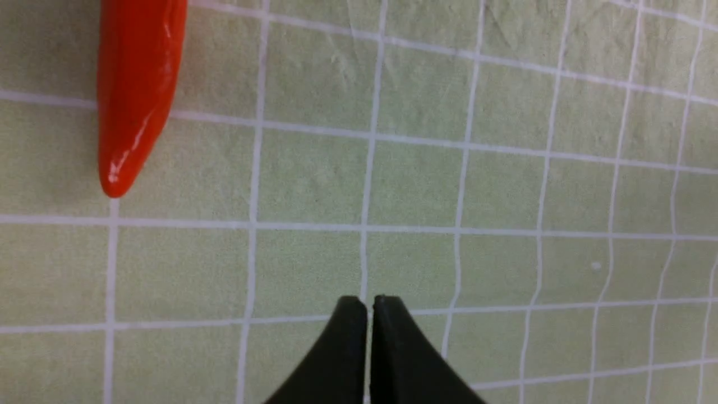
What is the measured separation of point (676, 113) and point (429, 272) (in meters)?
0.17

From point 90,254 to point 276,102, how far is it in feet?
0.28

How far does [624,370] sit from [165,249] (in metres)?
0.26

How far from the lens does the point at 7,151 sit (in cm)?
16.1

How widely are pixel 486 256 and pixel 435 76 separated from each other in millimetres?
88

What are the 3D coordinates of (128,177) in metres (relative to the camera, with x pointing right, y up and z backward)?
(-0.075, 0.010, -0.164)

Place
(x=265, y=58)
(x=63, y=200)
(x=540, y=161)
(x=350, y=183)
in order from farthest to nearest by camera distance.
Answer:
(x=540, y=161) > (x=350, y=183) > (x=265, y=58) > (x=63, y=200)

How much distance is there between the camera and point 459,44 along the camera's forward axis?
22.0cm

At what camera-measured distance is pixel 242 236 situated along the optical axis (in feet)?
0.64

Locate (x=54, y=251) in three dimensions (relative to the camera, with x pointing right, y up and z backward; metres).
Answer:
(-0.102, -0.014, -0.170)

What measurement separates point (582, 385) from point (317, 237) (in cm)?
17.9

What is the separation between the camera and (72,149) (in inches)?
6.62

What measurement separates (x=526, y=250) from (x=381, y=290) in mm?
80

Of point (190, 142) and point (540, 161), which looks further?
point (540, 161)

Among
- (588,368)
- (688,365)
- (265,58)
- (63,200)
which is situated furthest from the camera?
(688,365)

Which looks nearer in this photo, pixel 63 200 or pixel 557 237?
pixel 63 200

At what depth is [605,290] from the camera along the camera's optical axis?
0.28 m

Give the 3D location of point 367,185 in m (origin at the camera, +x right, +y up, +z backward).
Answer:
(0.003, 0.010, -0.213)

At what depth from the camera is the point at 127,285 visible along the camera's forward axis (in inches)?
7.11

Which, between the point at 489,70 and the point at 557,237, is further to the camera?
the point at 557,237

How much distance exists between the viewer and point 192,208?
0.19 m

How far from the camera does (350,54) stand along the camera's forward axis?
202 mm

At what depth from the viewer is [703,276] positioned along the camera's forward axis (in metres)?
0.31
